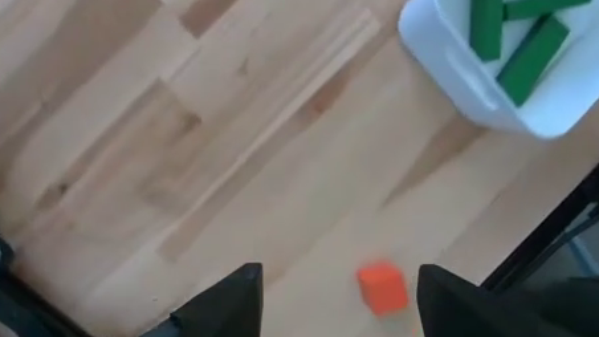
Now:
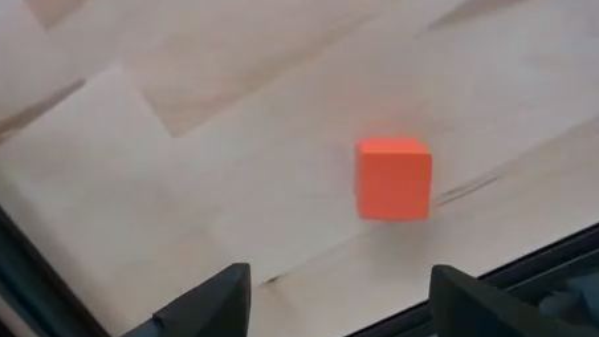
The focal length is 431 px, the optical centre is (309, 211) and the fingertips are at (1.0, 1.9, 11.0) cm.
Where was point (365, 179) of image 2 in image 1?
[372, 294]
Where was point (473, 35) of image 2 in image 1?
[402, 205]
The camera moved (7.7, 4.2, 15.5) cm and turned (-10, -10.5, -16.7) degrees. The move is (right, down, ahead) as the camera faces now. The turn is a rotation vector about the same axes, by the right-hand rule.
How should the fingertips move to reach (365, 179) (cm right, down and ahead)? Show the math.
Same point in image 1: (372, 294)
Lens distortion: small
Without the rotation = (372, 294) rotated by (10, 10.5, 16.7) degrees = (436, 247)
Disparity in x = 436 - 365 = 71 px
Pixels from centre = 436 - 309 = 127 px
Depth = (focal length * move right - pixels from centre * move ahead) / disparity = (431 * 7.7 - 127 * 15.5) / 71 = (3318.7 - 1968.5) / 71 = 1350.2 / 71 = 19.0 cm
Right of the camera = (x - centre x) * depth / focal length = (365 - 309) * 19.0 / 431 = 2.5 cm
Down from the camera = (y - centre y) * depth / focal length = (179 - 211) * 19.0 / 431 = -1.4 cm
From the fingertips = (right, down, depth) - fingertips = (2.5, -1.4, 19.0) - (1.0, 1.9, 11.0) = (1.5, -3.3, 8.0) cm
Between the fingers? no
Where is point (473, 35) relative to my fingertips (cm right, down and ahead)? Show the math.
Same point in image 1: (402, 205)
Lens distortion: small
Without the rotation = (402, 205) rotated by (10, 10.5, 16.7) degrees = (499, 168)
Disparity in y = 168 - 35 = 133 px
Pixels from centre = 168 - 211 = -43 px
Depth = (focal length * move down - pixels from centre * move ahead) / disparity = (431 * 4.2 - (-43) * 15.5) / 133 = (1810.2 - (-666.5)) / 133 = 2476.7 / 133 = 18.6 cm
Right of the camera: about 7.2 cm
Down from the camera: about -7.7 cm
From the fingertips = (right, down, depth) - fingertips = (7.2, -7.7, 18.6) - (1.0, 1.9, 11.0) = (6.2, -9.6, 7.6) cm
Between the fingers? no
